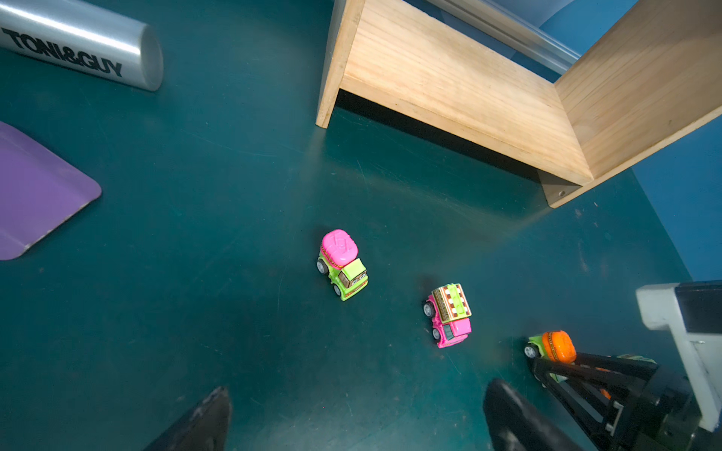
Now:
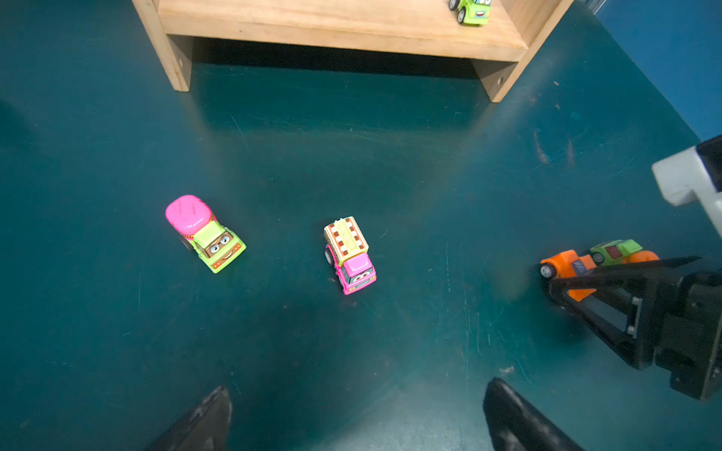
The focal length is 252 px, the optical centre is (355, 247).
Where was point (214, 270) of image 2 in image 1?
[344, 298]
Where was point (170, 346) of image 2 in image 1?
[300, 356]
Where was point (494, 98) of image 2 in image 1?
[552, 204]
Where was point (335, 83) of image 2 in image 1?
[436, 155]
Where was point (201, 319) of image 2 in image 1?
[326, 338]
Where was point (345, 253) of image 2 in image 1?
[455, 315]
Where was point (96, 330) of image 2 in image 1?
[242, 325]
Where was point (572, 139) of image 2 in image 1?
[605, 256]
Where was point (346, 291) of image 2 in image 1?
[441, 345]
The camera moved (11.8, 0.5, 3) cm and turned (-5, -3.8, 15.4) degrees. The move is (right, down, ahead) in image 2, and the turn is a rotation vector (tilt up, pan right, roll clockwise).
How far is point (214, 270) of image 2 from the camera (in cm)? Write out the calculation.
Match in image 1: (344, 298)
Lens distortion: small
With the camera's turn undone = (344, 298) rotated by (5, 3.8, -15.4) degrees = (371, 275)
Parallax in x = 371 − 214 = 157 px
Pixels from centre = 371 − 355 = 16 px
Depth = (focal length × move right − pixels from centre × move ahead) ÷ parallax = (252 × 11.8 − 16 × 3) ÷ 157 = (2973.6 − 48) ÷ 157 = 2925.6 ÷ 157 = 18.6 cm
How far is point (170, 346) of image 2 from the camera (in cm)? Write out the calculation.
Match in image 1: (300, 356)
Lens distortion: small, but non-square pixels can throw off triangulation
Depth by eye ≈ 17.3 cm
